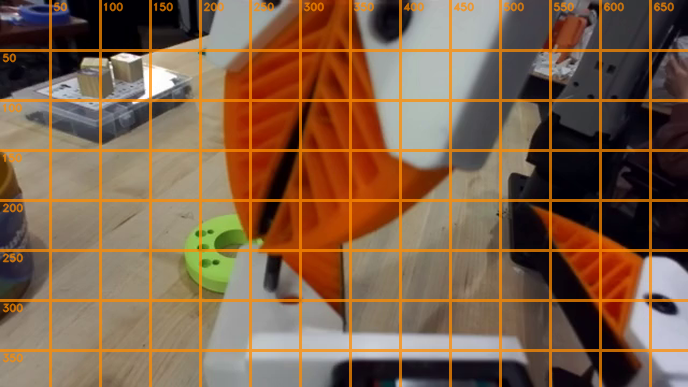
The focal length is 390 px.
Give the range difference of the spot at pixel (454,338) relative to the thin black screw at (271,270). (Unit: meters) About -0.049 meters.
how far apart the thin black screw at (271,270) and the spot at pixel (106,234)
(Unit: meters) About 0.288 meters, straight-line.
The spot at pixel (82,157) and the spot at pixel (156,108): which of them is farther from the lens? The spot at pixel (156,108) is deeper.
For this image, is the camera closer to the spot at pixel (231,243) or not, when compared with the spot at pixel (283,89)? no
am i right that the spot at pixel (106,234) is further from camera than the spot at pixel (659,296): yes
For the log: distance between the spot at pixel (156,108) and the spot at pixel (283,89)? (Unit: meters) 0.500 meters
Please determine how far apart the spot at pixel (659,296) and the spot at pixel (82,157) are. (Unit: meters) The distance is about 0.529 meters.
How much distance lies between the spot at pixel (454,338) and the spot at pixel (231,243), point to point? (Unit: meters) Estimated: 0.305 meters.
